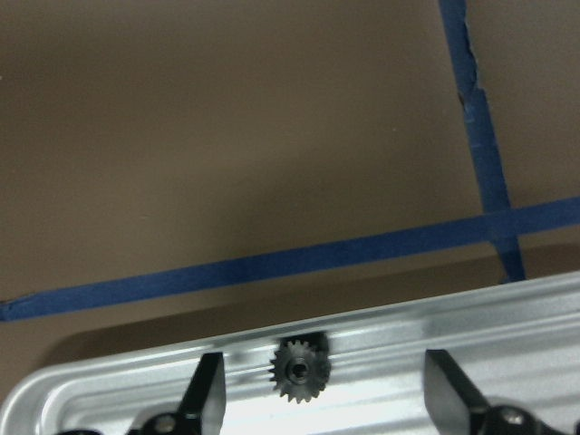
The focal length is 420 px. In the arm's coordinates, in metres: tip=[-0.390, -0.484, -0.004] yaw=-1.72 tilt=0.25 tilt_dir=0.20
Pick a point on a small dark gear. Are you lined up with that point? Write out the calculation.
Small dark gear: pixel (301, 371)
Spot straight below the gripper: (322, 369)
Error right in the image ≈ -0.007 m
Error up in the image ≈ 0.002 m
Image right, in the arm's axes = (cos(yaw), sin(yaw)) = (cos(-1.72), sin(-1.72)) = (-0.149, -0.989)
Image up, in the arm's axes = (-sin(yaw), cos(yaw)) = (0.989, -0.149)
Move = error right · image right + error up · image up = -0.007 · (-0.149, -0.989) + 0.002 · (0.989, -0.149) = (0.003, 0.007) m
Goal = tip + move = (-0.390, -0.484) + (0.003, 0.007) = (-0.387, -0.477) m
Length of the move = √(0.003² + 0.007²) = 0.008 m
Lined up (within 0.02 m)? 0.008 < 0.02, so yes
